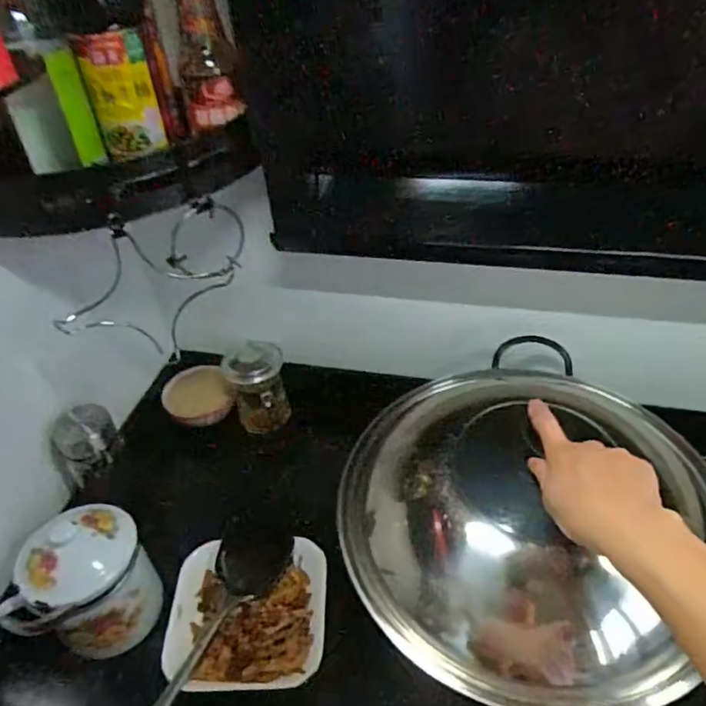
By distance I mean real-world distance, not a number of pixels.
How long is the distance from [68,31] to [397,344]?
65.3 cm

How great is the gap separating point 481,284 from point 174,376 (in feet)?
1.698

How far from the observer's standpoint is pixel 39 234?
730 millimetres

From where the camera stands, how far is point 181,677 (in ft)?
2.097

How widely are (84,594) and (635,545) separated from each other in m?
0.535

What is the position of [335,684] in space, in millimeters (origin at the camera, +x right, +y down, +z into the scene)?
(-18, 354, 645)

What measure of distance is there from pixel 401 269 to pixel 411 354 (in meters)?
0.150

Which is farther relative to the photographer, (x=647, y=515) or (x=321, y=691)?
(x=321, y=691)

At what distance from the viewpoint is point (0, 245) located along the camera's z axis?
0.671 m

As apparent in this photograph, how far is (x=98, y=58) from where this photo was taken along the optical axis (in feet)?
1.767

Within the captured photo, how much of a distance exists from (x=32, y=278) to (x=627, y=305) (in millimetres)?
897

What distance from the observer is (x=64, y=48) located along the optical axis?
52.8 centimetres

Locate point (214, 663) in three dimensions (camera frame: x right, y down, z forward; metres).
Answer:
(-0.150, 0.336, 0.653)

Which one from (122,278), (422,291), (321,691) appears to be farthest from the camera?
(422,291)

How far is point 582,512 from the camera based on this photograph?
41.4 cm

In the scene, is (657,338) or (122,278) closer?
(122,278)

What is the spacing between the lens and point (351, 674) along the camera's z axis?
0.651 meters

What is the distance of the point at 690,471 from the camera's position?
1.941ft

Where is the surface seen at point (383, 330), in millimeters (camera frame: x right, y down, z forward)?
(51, -38, 1007)

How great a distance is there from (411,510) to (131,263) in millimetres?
547

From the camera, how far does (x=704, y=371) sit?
102.4 cm

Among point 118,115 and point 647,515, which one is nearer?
point 647,515

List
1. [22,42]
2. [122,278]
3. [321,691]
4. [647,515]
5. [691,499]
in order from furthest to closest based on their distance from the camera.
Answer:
[122,278] > [321,691] > [691,499] > [22,42] > [647,515]
